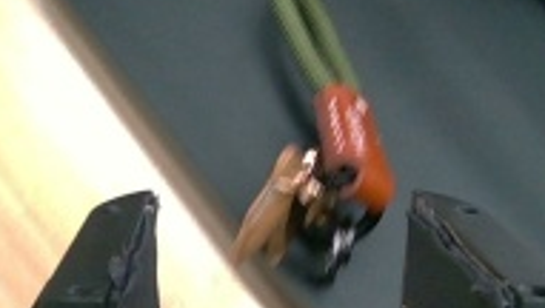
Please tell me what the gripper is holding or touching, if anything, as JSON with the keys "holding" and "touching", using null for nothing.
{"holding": null, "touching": null}
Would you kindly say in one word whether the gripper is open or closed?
Open
Can you tell if the surface at x=523, y=286 is closer to the camera than the keychain seen at x=321, y=155?
Yes.
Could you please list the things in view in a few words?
Green cord with red-orange, tan and black parts, dark surface, light wood-like surface, gripper fingers
So how far is the surface at x=243, y=280 from the surface at x=523, y=286, in centimeters? Digits only.
13.9
distance the surface at x=61, y=189 and the keychain seen at x=321, y=155
(in centimeters) Digits only.
9.0
